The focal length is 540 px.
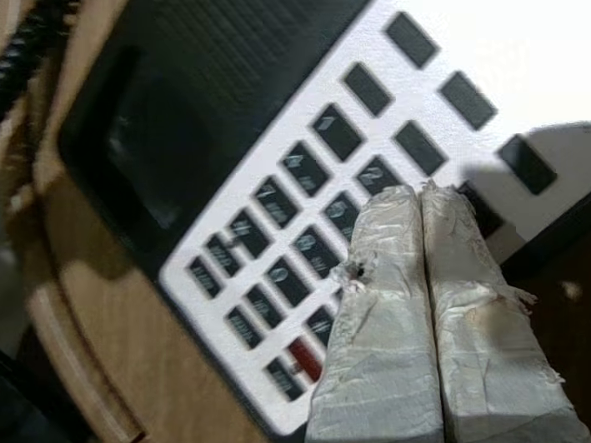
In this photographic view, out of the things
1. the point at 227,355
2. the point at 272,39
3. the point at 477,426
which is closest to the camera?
the point at 477,426

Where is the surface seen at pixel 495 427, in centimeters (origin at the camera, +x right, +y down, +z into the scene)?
(2.5, 2.6, 6.4)

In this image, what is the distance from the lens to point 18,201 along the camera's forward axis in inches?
10.85

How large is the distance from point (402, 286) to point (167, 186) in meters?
0.126

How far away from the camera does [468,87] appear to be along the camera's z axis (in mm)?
127

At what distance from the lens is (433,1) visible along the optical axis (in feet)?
0.419

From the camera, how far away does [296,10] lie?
0.148 meters

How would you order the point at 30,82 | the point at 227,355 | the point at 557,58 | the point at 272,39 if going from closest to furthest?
the point at 557,58
the point at 272,39
the point at 227,355
the point at 30,82

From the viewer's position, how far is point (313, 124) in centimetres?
15.2

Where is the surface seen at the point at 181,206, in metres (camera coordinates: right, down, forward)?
(-0.038, -0.005, 0.189)

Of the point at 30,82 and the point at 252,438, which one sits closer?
the point at 252,438

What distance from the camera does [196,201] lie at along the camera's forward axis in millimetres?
184

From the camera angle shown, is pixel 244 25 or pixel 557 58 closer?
pixel 557 58

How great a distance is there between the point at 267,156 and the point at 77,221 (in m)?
0.133

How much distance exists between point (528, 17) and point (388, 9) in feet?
0.114

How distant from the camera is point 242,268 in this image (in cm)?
17.8

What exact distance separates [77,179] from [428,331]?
0.173 metres

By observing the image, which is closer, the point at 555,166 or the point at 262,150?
the point at 555,166

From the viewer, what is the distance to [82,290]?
0.844ft

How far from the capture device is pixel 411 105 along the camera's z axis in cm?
13.6

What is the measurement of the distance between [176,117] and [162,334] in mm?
98

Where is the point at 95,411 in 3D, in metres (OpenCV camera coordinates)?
(-0.086, 0.083, 0.246)

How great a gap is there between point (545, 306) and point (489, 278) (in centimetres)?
9.7
